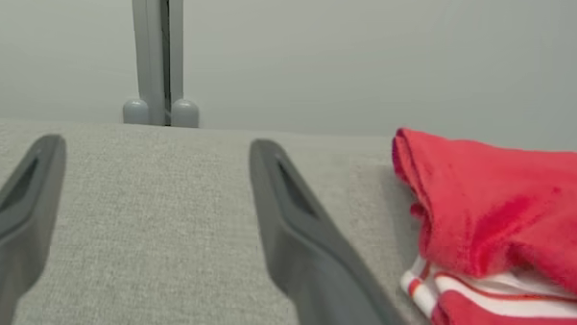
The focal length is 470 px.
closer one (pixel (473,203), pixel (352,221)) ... pixel (473,203)
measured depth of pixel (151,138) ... 35.2 centimeters
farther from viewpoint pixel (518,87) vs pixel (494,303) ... pixel (518,87)
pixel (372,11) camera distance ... 59.1 centimeters
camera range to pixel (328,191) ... 31.1 centimeters
